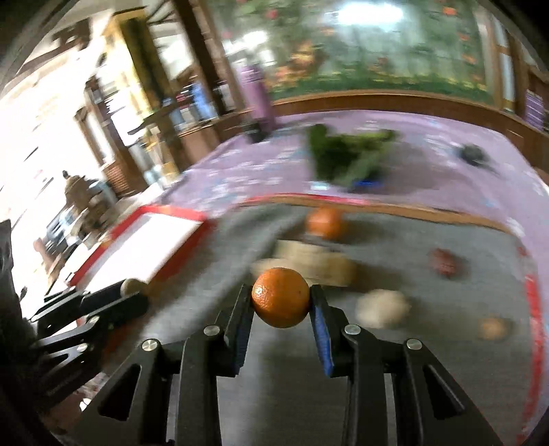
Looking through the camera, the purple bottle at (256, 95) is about 51cm away.
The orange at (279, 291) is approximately 3cm in width.
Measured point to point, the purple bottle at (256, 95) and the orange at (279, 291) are 60cm apart.
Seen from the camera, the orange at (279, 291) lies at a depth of 10cm.
